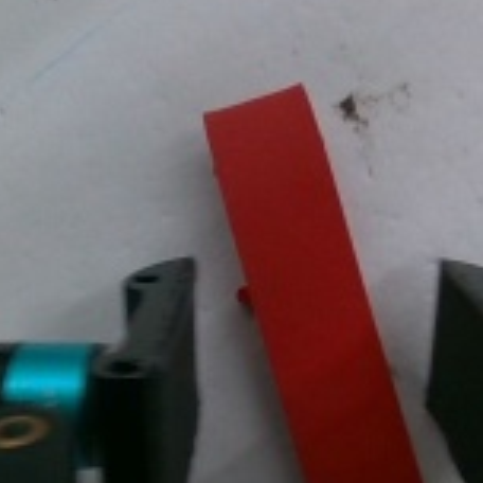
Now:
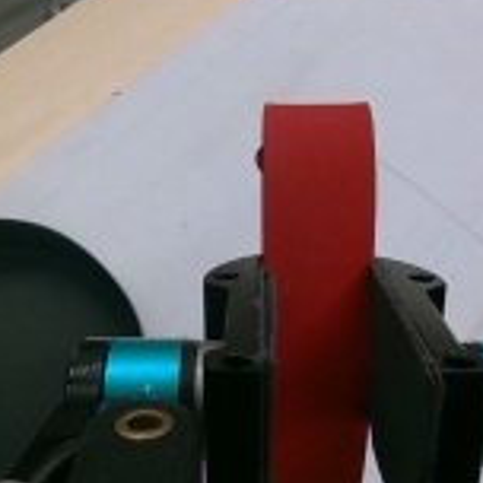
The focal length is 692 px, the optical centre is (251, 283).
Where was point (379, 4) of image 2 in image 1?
out of view
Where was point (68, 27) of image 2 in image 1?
out of view
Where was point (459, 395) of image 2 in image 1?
on the gripper
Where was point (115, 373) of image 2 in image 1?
on the gripper
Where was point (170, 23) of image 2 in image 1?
out of view
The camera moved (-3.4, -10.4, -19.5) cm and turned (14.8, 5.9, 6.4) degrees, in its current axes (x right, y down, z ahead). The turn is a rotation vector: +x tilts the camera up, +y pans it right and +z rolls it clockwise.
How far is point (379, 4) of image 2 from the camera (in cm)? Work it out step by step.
Same point in image 1: out of view, so can't triangulate
Estimated depth ≈ 44.5 cm
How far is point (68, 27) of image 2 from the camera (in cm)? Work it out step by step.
Same point in image 1: out of view, so can't triangulate
Estimated depth ≈ 44.6 cm
